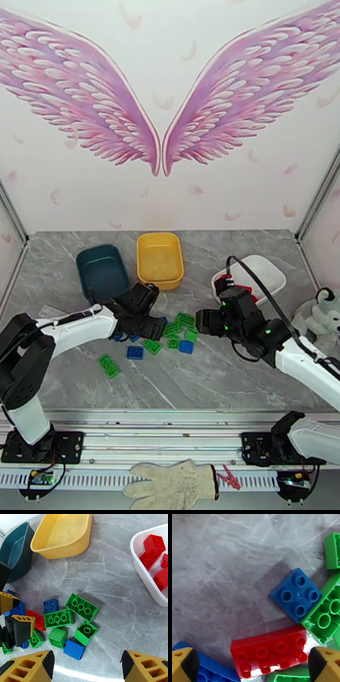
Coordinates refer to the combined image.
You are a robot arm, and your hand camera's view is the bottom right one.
Is the blue square brick at 296,594 at a distance of less than 40 millimetres from the tips of the gripper fingers? (yes/no) Answer: No
How far sideways must you move the gripper to be aligned with the red brick at 269,650? Answer in mm. No need to be exact. Positive means right. Answer: +10
Advance the TCP 30 millimetres along its approach direction: would it remain short of the red brick at 269,650? (yes/no) Answer: No
